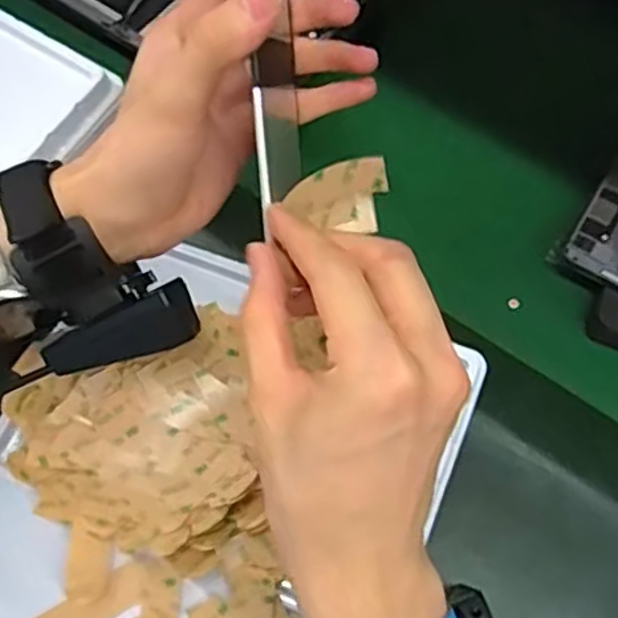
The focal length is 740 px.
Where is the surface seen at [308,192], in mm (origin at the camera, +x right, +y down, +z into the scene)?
(0, -51, 321)

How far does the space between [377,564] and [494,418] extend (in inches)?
7.07

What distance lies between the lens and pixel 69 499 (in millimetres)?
403

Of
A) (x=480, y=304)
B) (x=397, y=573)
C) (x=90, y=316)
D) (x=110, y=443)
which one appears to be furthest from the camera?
(x=480, y=304)

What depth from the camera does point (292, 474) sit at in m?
0.258

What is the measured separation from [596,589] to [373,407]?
22.8 centimetres

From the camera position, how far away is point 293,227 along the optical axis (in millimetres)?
279

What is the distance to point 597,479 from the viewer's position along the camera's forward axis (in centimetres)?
40.3

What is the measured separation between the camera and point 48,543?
1.415ft

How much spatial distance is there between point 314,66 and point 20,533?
300mm

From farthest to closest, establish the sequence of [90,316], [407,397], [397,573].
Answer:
1. [90,316]
2. [397,573]
3. [407,397]

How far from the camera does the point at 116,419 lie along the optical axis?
0.402 meters

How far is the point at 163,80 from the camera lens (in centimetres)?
28.9

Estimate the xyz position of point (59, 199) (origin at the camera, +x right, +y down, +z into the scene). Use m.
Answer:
(-0.106, -0.047, 0.320)

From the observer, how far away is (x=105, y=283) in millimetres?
339

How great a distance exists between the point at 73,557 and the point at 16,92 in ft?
0.866

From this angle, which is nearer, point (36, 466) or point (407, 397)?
point (407, 397)

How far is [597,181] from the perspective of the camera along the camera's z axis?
461mm

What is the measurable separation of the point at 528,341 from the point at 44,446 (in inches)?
11.19

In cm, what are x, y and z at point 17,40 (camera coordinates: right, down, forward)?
(-17.4, -16.1, 44.9)

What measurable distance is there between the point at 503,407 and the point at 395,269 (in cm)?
18.6

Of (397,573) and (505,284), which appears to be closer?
(397,573)

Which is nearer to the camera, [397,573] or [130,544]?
[397,573]
